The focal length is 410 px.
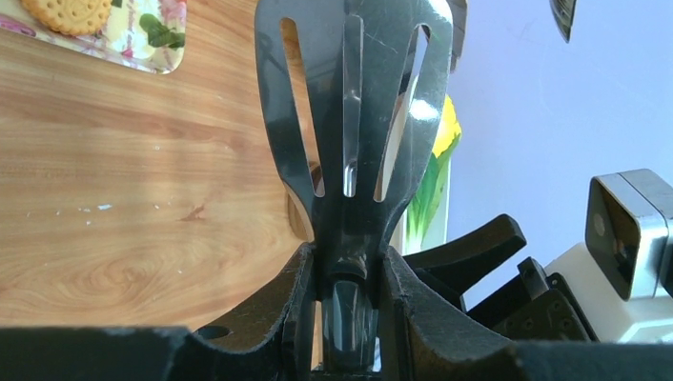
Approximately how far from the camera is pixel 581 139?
0.700 metres

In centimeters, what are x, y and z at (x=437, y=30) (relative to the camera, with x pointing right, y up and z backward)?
(2.9, 4.6, -11.9)

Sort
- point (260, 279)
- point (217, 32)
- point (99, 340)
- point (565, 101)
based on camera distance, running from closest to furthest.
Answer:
1. point (99, 340)
2. point (217, 32)
3. point (260, 279)
4. point (565, 101)

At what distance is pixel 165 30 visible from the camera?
278 millimetres

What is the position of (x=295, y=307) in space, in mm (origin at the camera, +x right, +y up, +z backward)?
(-9, -25, -87)

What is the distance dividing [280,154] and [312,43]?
0.034m

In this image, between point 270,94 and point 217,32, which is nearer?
point 270,94

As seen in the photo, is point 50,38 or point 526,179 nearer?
point 50,38

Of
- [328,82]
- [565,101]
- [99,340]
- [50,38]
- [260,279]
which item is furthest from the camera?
[565,101]

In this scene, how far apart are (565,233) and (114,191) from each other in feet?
2.324

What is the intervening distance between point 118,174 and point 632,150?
752 millimetres

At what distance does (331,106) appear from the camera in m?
0.123

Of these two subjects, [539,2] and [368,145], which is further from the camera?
[539,2]

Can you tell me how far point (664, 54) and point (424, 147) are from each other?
757mm

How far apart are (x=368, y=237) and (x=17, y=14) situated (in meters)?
0.207

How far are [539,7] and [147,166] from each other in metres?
0.739

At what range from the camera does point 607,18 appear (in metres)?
0.686

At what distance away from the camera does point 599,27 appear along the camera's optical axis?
69.1 centimetres

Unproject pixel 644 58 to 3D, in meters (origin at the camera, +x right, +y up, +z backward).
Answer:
(0.510, 0.218, -0.662)

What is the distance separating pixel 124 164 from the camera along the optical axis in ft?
0.867

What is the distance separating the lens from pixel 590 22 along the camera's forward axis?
2.287 ft

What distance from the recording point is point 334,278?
13.0 centimetres

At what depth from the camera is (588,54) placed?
0.697m
